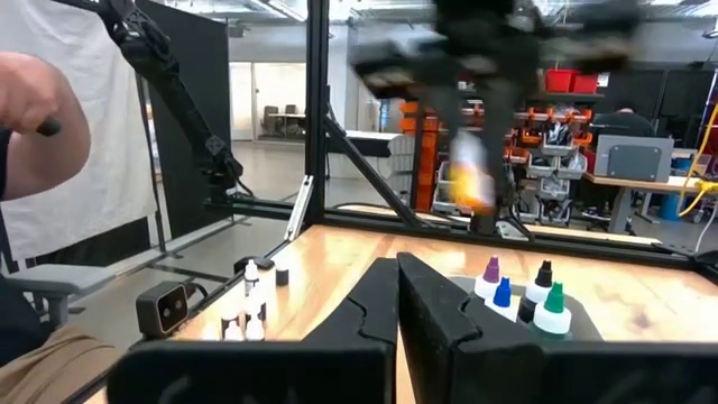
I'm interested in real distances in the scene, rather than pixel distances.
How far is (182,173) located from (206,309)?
2.458 meters

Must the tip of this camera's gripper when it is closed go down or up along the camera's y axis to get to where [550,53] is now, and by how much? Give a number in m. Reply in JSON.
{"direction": "up", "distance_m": 0.110}

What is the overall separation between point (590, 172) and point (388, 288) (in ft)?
7.886

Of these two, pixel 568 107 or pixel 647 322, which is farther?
pixel 568 107

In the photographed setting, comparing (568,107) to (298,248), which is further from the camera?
(568,107)

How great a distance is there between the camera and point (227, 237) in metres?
2.878

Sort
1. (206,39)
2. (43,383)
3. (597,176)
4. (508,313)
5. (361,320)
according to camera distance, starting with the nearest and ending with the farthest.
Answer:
(361,320) → (508,313) → (43,383) → (597,176) → (206,39)

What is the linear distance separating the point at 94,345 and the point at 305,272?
15.69 inches

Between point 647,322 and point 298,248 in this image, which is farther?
point 298,248

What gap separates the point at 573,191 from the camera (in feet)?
6.822

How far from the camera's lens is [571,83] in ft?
6.593

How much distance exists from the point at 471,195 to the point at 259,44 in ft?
16.195

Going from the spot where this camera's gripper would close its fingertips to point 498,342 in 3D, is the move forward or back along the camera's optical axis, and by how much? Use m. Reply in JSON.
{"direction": "back", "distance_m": 0.051}

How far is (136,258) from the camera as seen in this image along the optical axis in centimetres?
233.1

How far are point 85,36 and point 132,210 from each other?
3.237 ft

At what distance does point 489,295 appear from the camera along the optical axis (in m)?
0.335

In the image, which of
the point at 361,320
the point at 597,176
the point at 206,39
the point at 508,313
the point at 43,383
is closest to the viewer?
the point at 361,320

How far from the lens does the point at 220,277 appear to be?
7.277ft

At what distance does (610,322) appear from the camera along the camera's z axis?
1.538 feet

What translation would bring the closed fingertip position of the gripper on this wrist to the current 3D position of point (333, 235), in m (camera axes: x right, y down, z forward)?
(-0.065, 0.043, 0.633)

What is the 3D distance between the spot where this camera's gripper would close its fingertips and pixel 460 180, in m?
0.135

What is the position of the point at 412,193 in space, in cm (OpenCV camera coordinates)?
(38.2, -8.2, 270.9)

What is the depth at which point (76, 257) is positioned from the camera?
196.8cm

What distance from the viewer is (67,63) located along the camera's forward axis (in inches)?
72.02

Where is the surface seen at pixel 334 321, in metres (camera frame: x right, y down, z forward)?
(-0.005, 0.021, 0.066)

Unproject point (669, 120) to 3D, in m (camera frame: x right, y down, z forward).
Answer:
(2.885, -0.786, 3.395)

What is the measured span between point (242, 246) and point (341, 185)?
111.1 centimetres
